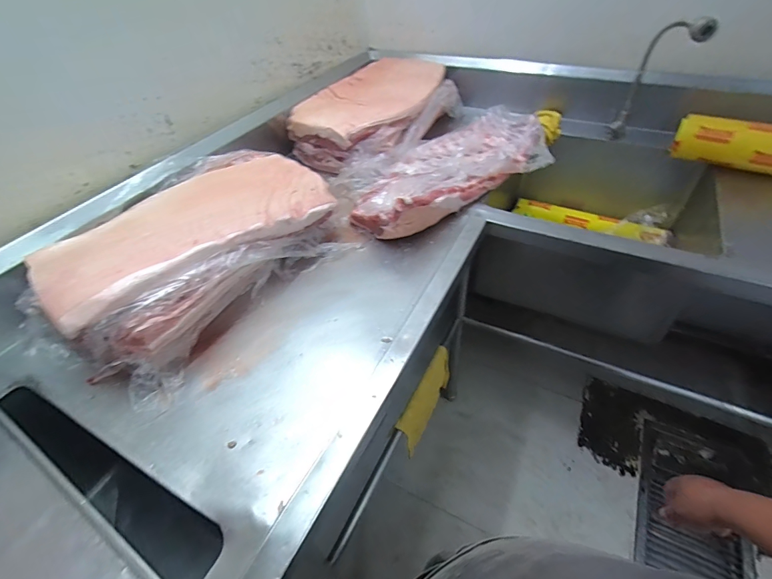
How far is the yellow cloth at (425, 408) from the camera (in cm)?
111.1
